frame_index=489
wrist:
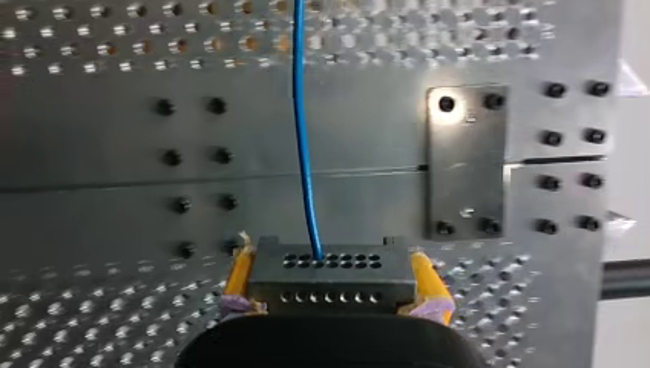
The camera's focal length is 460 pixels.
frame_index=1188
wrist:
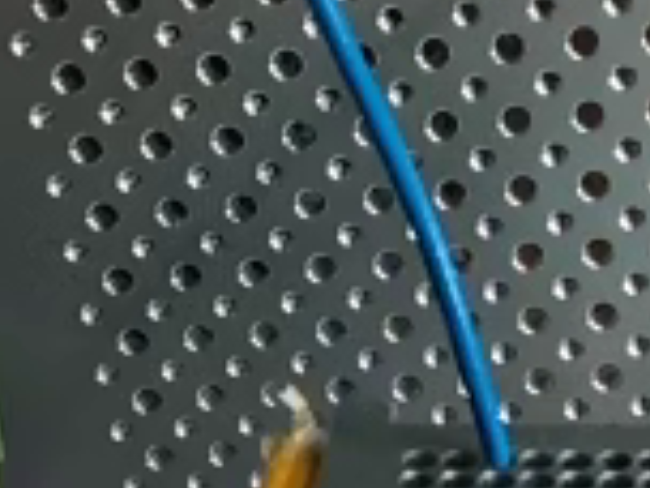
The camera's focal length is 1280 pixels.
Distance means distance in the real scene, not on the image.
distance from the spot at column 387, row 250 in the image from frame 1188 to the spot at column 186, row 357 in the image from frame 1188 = 7.2 cm
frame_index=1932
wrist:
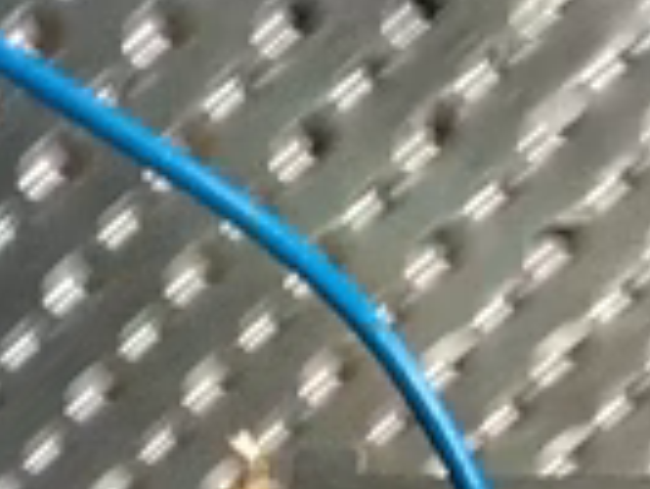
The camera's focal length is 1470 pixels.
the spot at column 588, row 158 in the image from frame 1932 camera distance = 23.7 cm
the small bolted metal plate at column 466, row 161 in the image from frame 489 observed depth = 29.5 cm
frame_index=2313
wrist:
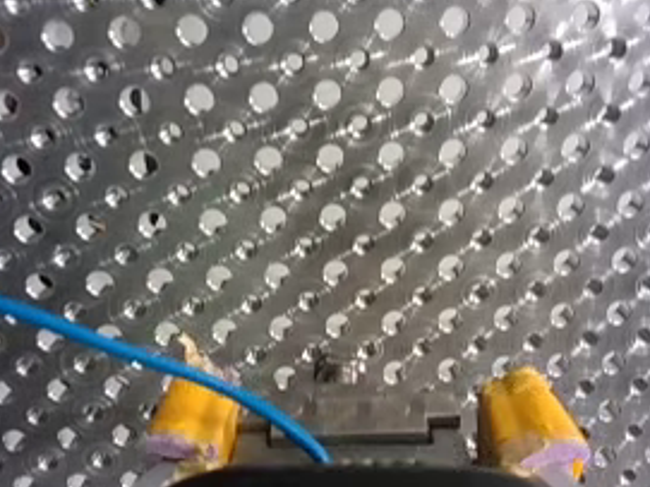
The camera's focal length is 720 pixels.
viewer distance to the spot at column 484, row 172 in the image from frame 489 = 29.8 cm
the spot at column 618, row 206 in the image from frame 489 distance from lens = 35.4 cm
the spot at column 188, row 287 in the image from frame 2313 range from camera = 24.9 cm
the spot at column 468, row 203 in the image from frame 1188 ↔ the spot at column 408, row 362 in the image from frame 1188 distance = 5.4 cm
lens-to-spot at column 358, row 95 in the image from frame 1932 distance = 23.7 cm
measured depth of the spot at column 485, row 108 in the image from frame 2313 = 23.3 cm
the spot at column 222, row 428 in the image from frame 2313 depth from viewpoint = 12.1 cm
